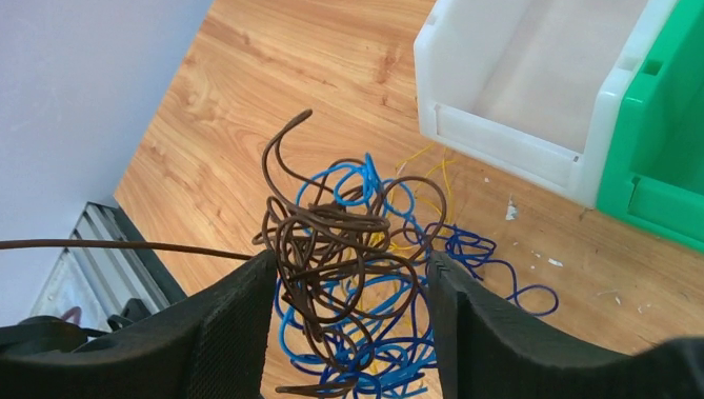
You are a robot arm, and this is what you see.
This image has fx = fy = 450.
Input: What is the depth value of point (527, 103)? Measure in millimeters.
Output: approx. 295 millimeters
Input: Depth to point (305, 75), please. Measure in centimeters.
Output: approx. 43.8 centimeters
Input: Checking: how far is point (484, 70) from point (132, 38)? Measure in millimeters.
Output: approx. 473 millimeters
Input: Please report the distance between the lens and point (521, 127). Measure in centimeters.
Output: approx. 29.4 centimeters
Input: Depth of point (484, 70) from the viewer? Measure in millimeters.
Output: approx. 304 millimeters
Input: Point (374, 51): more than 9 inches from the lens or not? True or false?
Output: true
